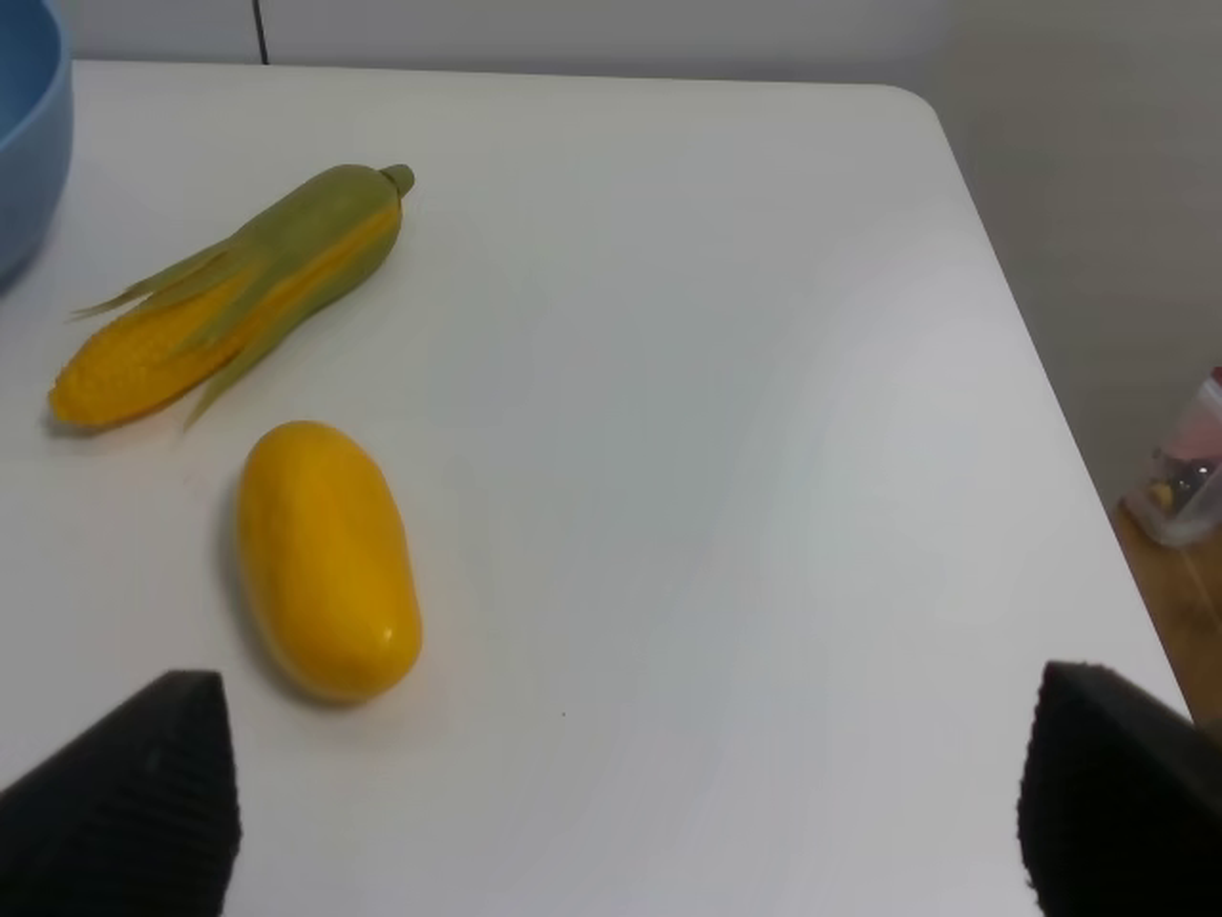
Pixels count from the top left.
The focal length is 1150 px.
Width-wise, the mango comes in at 2.3 inches.
The mango appears at a camera distance of 15.0 inches.
